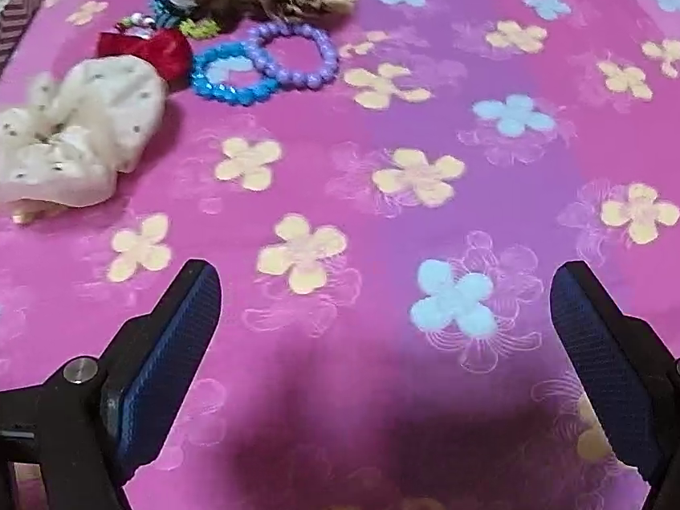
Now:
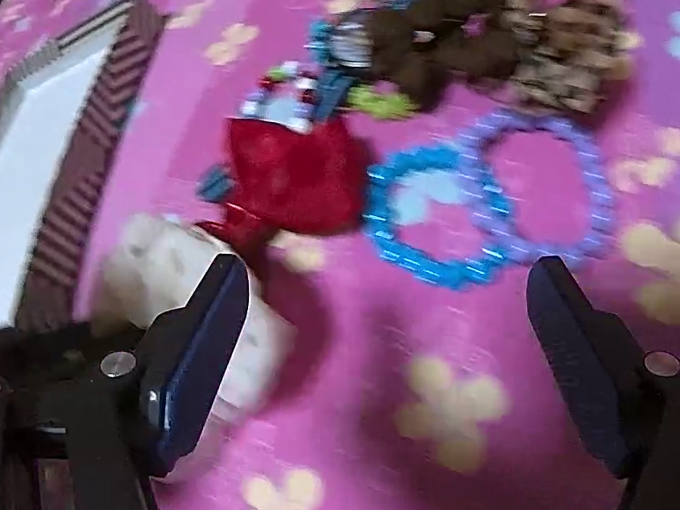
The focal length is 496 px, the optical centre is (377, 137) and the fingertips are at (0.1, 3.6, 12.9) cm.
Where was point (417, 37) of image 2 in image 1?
out of view
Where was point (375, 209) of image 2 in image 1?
[197, 74]
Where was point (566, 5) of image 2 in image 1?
out of view
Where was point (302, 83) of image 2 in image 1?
[145, 20]
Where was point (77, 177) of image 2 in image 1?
out of view
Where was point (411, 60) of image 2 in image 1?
out of view
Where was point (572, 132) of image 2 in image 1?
[313, 31]
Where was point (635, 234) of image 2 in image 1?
[350, 73]
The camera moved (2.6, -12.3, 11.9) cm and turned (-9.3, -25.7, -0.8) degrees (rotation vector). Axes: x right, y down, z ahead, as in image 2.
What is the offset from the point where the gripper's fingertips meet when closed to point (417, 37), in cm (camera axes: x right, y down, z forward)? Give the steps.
Same point in image 1: out of view, so can't triangulate
Estimated depth ≈ 20.6 cm
Right of the camera = (x − centre x) × depth ÷ focal length = (417 − 377) × 20.6 ÷ 496 = 1.7 cm
Down from the camera = (y − centre y) × depth ÷ focal length = (37 − 137) × 20.6 ÷ 496 = -4.2 cm
Offset = (right, down, depth) − fingertips = (1.7, -4.2, 20.6) − (0.1, 3.6, 12.9) = (1.6, -7.8, 7.7) cm
Between the fingers? no
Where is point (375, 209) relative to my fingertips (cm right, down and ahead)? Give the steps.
Same point in image 1: (197, 74)
Lens distortion: small
With the camera's turn undone = (197, 74) rotated by (9.3, 25.7, 0.8) degrees = (427, -6)
Shift in y = -6 − 209 = -215 px
Pixels from centre = -6 − 137 = -143 px
Depth = (focal length × move down − pixels from centre × move ahead) ÷ shift = (496 × (-12.3) − (-143) × 11.9) ÷ (-215) = (-6100.8 − (-1701.7)) ÷ (-215) = -4399.1 ÷ (-215) = 20.5 cm
Right of the camera = (x − centre x) × depth ÷ focal length = (375 − 377) × 20.5 ÷ 496 = -0.1 cm
Down from the camera = (y − centre y) × depth ÷ focal length = (209 − 137) × 20.5 ÷ 496 = 3.0 cm
Offset = (right, down, depth) − fingertips = (-0.1, 3.0, 20.5) − (0.1, 3.6, 12.9) = (-0.2, -0.6, 7.6) cm
Between the fingers? no
